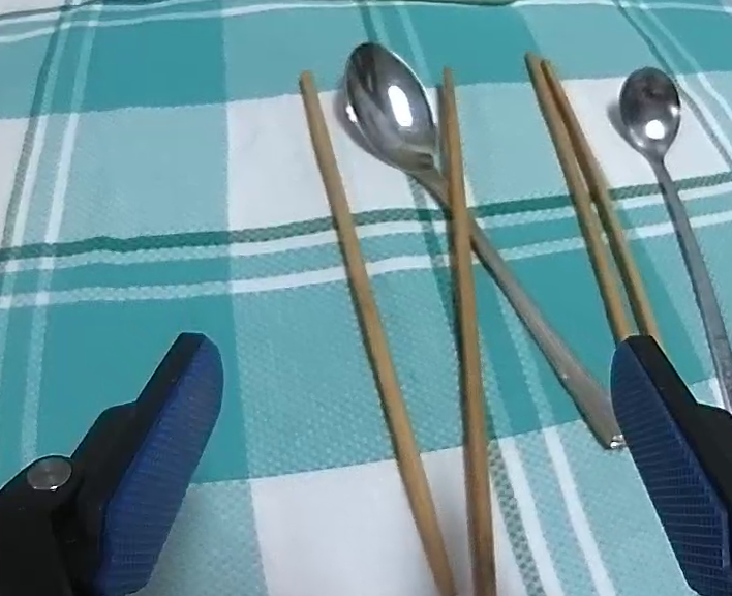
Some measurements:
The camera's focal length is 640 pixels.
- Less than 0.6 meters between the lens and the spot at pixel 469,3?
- Yes.
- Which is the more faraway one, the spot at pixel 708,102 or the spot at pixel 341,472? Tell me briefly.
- the spot at pixel 708,102
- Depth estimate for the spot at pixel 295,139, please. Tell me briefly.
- Roughly 0.268 meters from the viewpoint.
